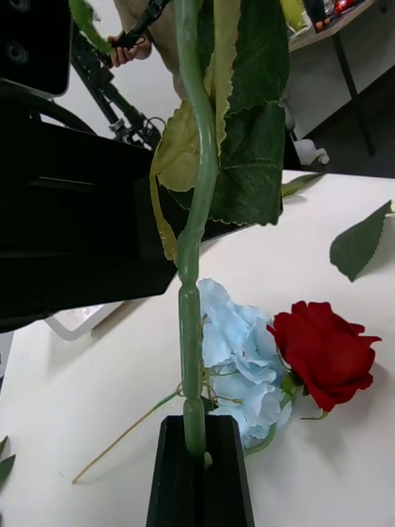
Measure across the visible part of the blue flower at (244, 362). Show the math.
True size ≈ 12.8 cm
Edges: (233, 301), (259, 444)
Size in the image = √((259 − 233)² + (444 − 301)²) = 145 px
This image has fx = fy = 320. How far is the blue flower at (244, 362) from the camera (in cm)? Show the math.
Depth = focal length × true size / size in the image = 320 × 12.8 / 145 = 28.2 cm
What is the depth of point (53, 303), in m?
0.10
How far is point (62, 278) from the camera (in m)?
0.11
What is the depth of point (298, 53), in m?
2.26
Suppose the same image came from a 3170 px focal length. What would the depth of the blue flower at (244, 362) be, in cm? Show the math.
Depth = focal length × true size / size in the image = 3170 × 12.8 / 145 = 279.8 cm
